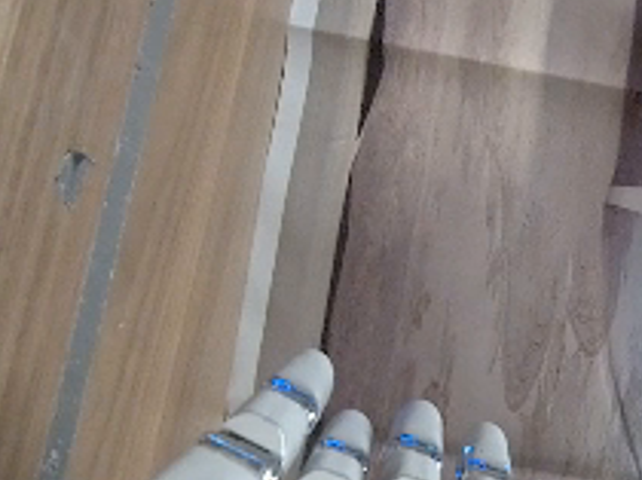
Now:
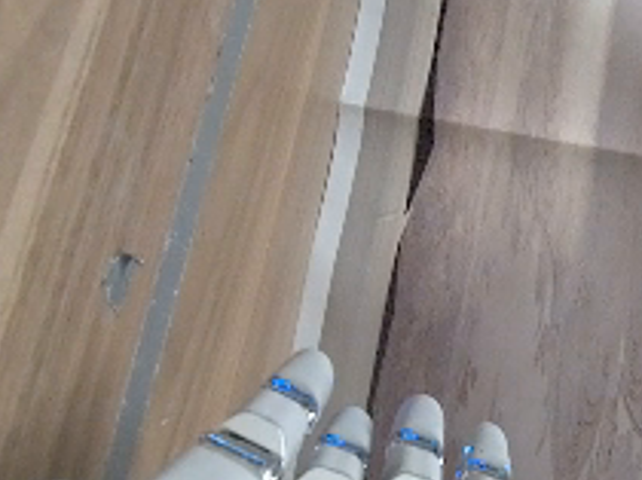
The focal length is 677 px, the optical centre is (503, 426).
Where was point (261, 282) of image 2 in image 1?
[213, 200]
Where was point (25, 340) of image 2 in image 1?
out of view
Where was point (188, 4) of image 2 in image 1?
out of view
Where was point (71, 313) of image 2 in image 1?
[28, 204]
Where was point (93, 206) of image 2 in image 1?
[44, 100]
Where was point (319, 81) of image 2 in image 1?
out of view
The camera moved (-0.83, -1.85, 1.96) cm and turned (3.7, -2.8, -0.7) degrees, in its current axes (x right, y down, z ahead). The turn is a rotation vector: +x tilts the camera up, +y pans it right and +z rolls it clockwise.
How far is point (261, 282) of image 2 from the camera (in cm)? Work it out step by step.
Match in image 1: (213, 200)
Lens distortion: small, but non-square pixels can throw off triangulation
Depth by eye ≈ 33.1 cm
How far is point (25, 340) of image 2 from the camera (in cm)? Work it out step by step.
Match in image 1: out of view, so can't triangulate
Depth by eye ≈ 16.1 cm
